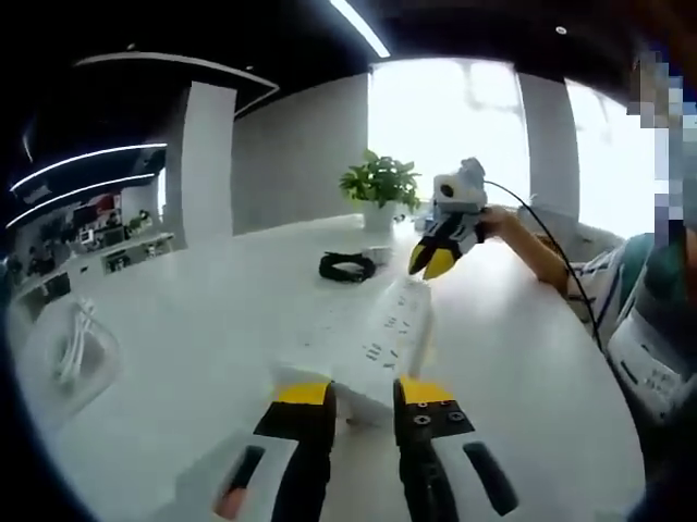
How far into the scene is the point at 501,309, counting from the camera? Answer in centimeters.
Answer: It's about 27.8 centimeters away.
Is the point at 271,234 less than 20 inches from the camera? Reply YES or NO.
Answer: NO
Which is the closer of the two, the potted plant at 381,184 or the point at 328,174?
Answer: The potted plant at 381,184, I think.
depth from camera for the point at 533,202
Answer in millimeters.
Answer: The camera is 1737 millimeters from the point at 533,202.
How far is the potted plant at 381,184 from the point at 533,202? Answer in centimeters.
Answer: It's about 188.8 centimeters.
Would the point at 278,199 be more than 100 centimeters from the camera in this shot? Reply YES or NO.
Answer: YES
